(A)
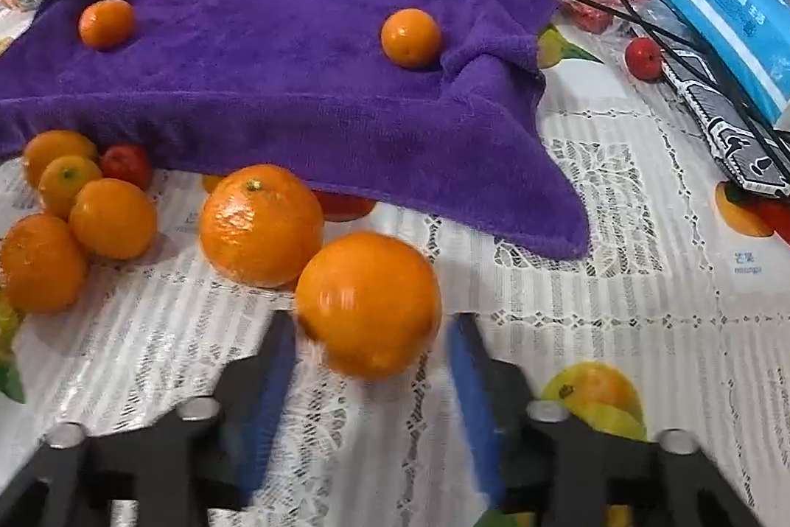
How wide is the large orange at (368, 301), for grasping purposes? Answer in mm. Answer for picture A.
Approximately 37 mm
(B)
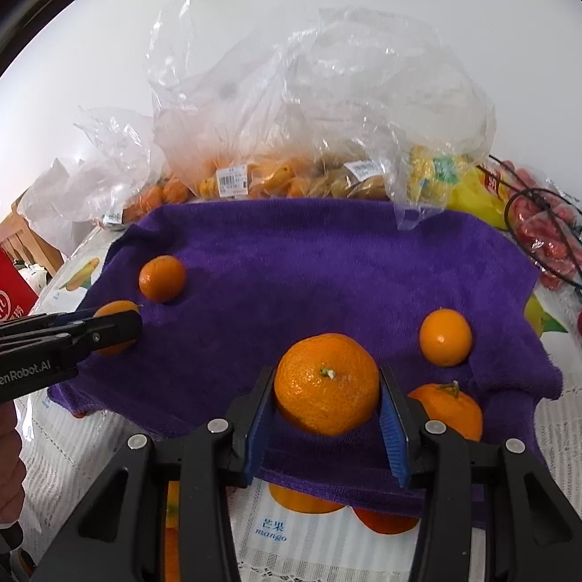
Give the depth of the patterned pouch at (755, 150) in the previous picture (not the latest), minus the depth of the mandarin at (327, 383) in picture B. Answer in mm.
84 mm
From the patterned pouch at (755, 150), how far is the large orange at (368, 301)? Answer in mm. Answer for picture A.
Approximately 224 mm
